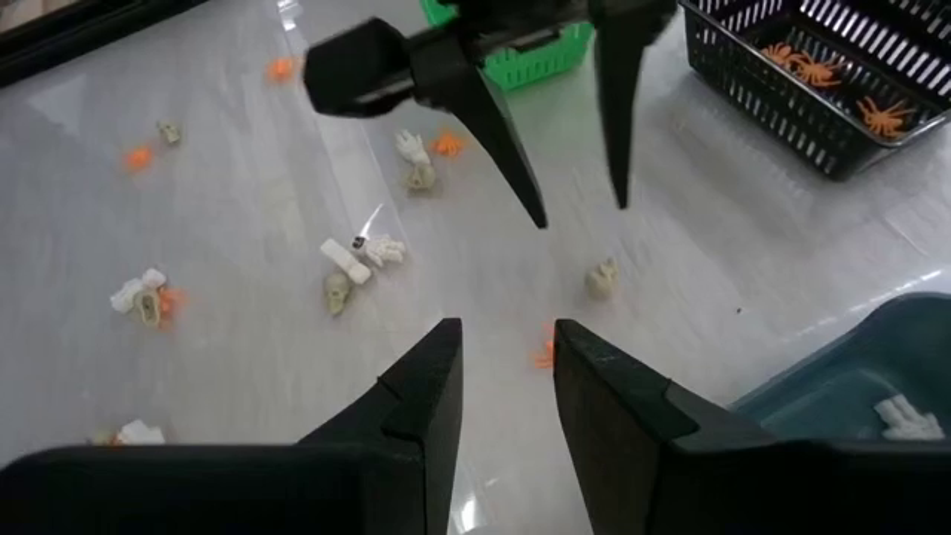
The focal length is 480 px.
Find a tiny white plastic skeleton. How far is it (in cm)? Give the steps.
Position in the image: (381, 250)
Endpoints: (357, 252), (405, 249)
Size in pixels = sqrt((405 - 357)^2 + (252 - 249)^2) = 48 px
Physical size ≈ 3.0 cm
Depth = focal length * physical size / size in pixels = 480 * 3.0 / 48 = 30.0 cm
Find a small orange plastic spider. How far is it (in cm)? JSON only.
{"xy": [820, 69], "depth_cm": 30.7}
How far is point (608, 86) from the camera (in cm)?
18.3
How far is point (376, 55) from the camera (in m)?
0.185
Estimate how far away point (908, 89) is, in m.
0.287
